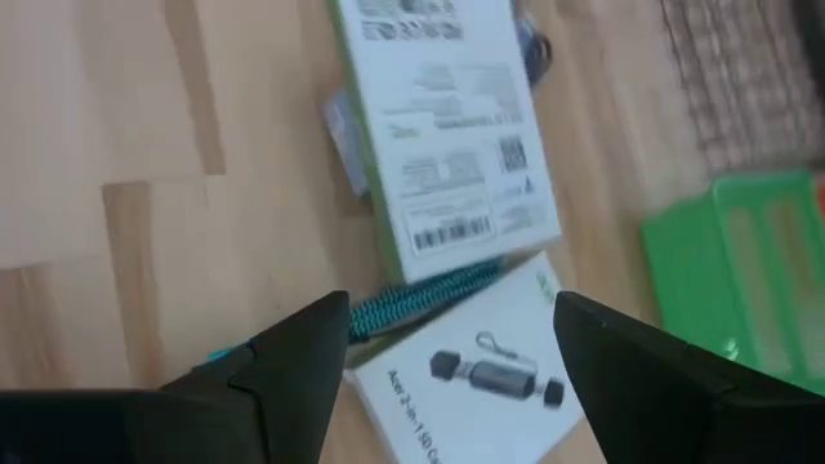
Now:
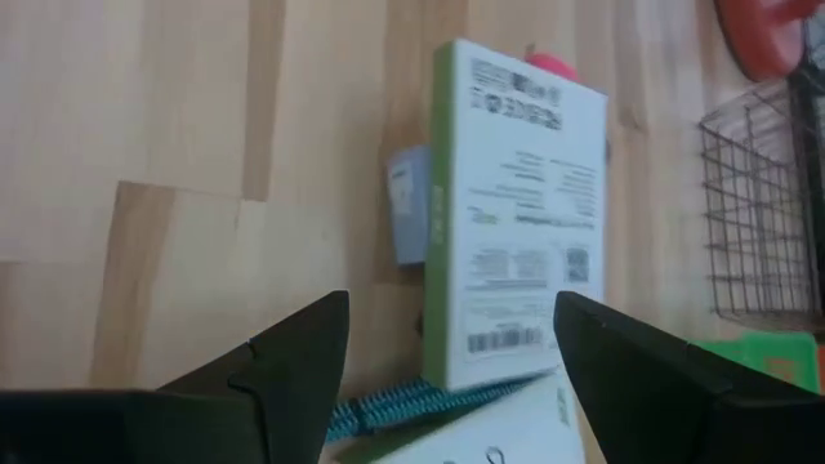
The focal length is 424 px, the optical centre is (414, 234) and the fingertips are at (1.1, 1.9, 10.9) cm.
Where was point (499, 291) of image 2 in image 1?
[435, 193]
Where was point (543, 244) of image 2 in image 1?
[471, 144]
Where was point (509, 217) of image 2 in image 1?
[430, 127]
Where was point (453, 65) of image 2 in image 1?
[339, 8]
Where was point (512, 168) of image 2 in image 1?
[421, 84]
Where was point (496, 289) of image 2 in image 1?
[432, 192]
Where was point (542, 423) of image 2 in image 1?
[525, 304]
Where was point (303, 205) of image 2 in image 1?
[259, 168]
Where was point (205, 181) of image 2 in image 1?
[170, 168]
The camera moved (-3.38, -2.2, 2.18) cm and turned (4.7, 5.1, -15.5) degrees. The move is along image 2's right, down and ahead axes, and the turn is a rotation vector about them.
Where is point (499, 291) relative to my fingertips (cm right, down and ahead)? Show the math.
In image 1: (435, 193)
Lens distortion: small
Without the rotation = (435, 193) rotated by (-4.7, -5.1, 15.5) degrees = (403, 230)
Shift in x = 403 - 499 = -96 px
Pixels from centre = 403 - 414 = -11 px
Depth = (focal length * move right - pixels from centre * move ahead) / shift = (424 * (-3.38) - (-11) * 2.18) / (-96) = (-1433.12 - (-23.98)) / (-96) = -1409.14 / (-96) = 14.7 cm
Right of the camera = (x - centre x) * depth / focal length = (499 - 414) * 14.7 / 424 = 2.9 cm
Down from the camera = (y - centre y) * depth / focal length = (291 - 234) * 14.7 / 424 = 2.0 cm
From the fingertips = (right, down, depth) - fingertips = (2.9, 2.0, 14.7) - (1.1, 1.9, 10.9) = (1.8, 0.1, 3.8) cm
Would the fingertips close on that exact spot? no
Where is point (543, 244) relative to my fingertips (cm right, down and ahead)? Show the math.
In image 1: (471, 144)
Lens distortion: small
Without the rotation = (471, 144) rotated by (-4.7, -5.1, 15.5) degrees = (450, 193)
Shift in x = 450 - 543 = -93 px
Pixels from centre = 450 - 414 = 36 px
Depth = (focal length * move right - pixels from centre * move ahead) / shift = (424 * (-3.38) - 36 * 2.18) / (-93) = (-1433.12 - 78.48) / (-93) = -1511.6 / (-93) = 16.3 cm
Right of the camera = (x - centre x) * depth / focal length = (543 - 414) * 16.3 / 424 = 5.0 cm
Down from the camera = (y - centre y) * depth / focal length = (244 - 234) * 16.3 / 424 = 0.4 cm
From the fingertips = (right, down, depth) - fingertips = (5.0, 0.4, 16.3) - (1.1, 1.9, 10.9) = (3.9, -1.5, 5.4) cm
Would the fingertips close on that exact spot? no
